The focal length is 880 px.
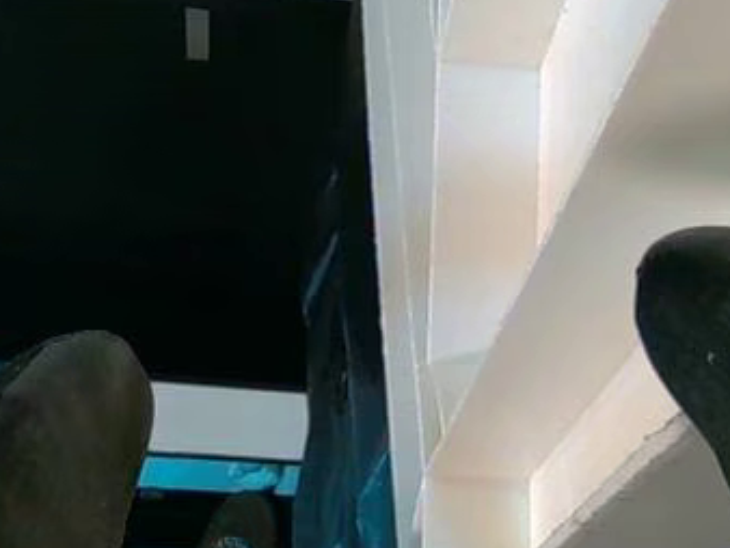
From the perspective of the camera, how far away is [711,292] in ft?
0.284

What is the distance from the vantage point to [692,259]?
0.302 feet

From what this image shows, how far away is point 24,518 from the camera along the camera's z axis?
0.072 meters

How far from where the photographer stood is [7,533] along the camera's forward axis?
0.227 ft

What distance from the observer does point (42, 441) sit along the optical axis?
0.077 meters
